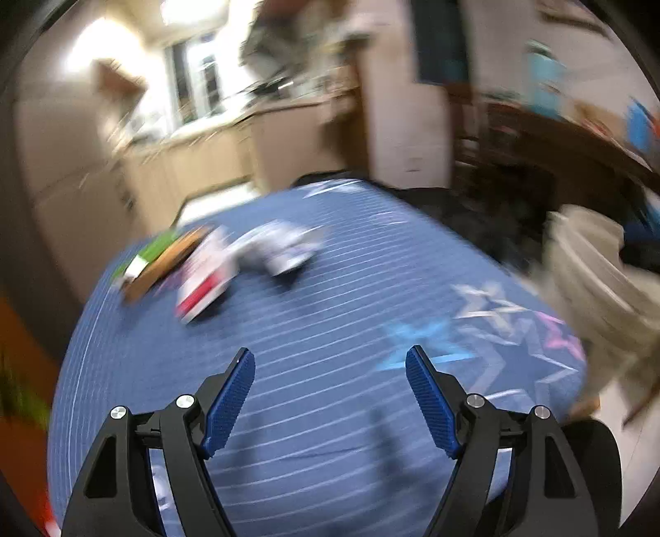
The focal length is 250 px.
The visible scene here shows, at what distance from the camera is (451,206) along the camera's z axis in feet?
3.832

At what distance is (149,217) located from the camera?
1294mm

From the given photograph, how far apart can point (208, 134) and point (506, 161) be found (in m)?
2.775

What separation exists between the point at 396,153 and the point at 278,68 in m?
1.512

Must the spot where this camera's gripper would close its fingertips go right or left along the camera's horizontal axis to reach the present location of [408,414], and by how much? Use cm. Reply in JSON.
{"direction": "right", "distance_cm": 5.2}

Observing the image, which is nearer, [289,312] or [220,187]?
[289,312]

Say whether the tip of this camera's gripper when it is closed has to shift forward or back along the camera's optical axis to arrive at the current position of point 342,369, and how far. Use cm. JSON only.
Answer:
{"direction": "forward", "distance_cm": 4.6}

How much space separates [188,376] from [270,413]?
8.2 cm

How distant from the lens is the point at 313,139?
138.1 cm

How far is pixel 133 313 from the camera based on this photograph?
24.7cm

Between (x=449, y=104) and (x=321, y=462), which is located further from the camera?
(x=449, y=104)

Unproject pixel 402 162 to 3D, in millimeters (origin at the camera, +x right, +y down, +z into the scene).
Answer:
(449, -723, 1401)

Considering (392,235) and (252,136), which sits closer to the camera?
(392,235)

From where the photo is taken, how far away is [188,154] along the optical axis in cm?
224.8

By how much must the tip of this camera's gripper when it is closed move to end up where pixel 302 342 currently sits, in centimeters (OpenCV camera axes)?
(-2.2, 1.5, 6.9)

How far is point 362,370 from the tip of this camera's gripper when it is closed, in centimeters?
5.8

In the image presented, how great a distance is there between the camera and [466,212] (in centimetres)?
110.5

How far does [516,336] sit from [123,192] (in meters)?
1.701

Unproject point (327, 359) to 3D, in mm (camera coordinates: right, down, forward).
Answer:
(-1, 60, 185)

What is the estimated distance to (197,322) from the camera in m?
0.227

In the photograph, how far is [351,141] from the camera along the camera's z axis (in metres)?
1.360

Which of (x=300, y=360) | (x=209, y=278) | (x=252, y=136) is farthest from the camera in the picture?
(x=252, y=136)

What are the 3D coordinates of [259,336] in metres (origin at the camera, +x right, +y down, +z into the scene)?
(-0.060, 0.048, 0.209)

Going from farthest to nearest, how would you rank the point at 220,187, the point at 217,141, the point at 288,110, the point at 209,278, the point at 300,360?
1. the point at 220,187
2. the point at 217,141
3. the point at 288,110
4. the point at 209,278
5. the point at 300,360

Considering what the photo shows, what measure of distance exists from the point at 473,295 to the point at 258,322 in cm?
20.6

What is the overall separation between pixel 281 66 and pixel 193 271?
2.368m

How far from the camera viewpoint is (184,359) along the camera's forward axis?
19.1 cm
